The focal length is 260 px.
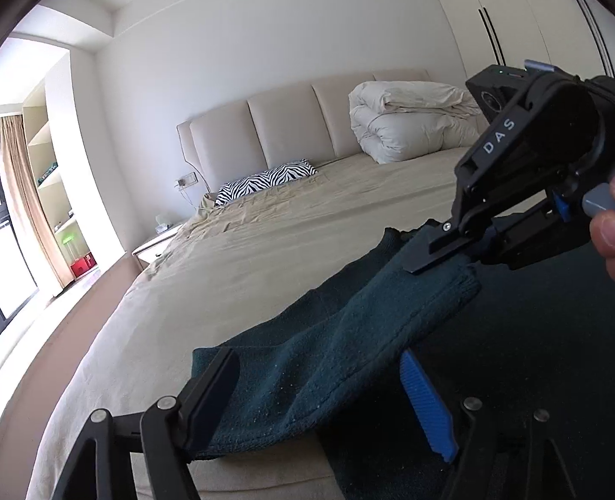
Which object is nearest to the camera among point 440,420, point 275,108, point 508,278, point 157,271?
point 440,420

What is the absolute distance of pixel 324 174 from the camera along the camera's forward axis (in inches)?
53.03

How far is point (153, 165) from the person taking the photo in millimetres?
1672

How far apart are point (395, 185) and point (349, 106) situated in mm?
997

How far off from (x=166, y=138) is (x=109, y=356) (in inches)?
69.60

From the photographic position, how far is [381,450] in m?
0.138

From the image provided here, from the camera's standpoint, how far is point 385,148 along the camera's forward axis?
1185 mm

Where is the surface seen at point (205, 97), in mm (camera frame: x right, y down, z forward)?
(-724, -1103, 1537)

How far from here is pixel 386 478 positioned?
117mm

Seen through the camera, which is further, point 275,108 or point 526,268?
point 275,108

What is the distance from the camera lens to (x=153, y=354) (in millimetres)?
318

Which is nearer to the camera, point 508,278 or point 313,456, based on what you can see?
point 313,456

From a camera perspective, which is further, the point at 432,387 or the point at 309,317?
the point at 309,317

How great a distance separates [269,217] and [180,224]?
116.9 cm

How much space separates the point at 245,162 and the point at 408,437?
1.707m

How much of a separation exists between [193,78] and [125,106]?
60.4cm

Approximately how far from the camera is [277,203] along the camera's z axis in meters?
1.023

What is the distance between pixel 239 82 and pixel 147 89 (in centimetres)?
74.6

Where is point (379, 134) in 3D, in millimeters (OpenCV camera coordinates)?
(353, -588, 1195)

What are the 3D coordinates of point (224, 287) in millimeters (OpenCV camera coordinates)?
(-151, 66, 455)

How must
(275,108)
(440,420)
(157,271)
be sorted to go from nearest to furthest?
1. (440,420)
2. (157,271)
3. (275,108)

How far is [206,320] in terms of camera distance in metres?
0.369

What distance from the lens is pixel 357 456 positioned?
0.456ft
